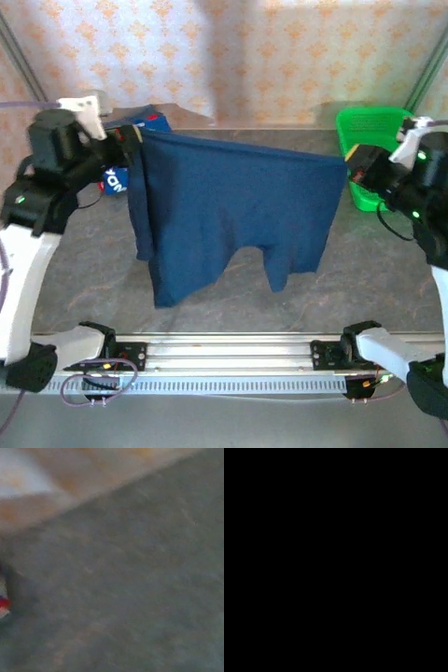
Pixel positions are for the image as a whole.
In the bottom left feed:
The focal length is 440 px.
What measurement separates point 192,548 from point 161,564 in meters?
0.047

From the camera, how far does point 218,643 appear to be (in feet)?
1.783

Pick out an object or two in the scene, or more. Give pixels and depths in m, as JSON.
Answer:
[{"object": "table", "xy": [154, 564], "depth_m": 0.638}]

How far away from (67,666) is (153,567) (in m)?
0.186

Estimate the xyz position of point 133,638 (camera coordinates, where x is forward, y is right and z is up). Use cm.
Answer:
(59.9, 2.6, -10.4)

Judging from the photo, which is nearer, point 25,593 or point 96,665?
point 96,665

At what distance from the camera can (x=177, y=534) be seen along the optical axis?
2.108ft

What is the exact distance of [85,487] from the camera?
30.45 inches

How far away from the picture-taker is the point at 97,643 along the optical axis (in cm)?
62.2

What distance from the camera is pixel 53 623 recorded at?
0.676 metres

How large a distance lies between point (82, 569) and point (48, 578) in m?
0.067

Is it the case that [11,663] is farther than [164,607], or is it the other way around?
[11,663]

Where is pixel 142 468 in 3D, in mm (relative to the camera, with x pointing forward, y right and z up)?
(735, 47, 150)

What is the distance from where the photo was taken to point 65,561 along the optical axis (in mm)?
723

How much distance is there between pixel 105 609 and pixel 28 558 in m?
0.203

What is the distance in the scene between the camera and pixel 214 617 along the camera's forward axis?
0.560 meters

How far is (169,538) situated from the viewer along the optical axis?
25.38 inches

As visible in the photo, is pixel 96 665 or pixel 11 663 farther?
pixel 11 663
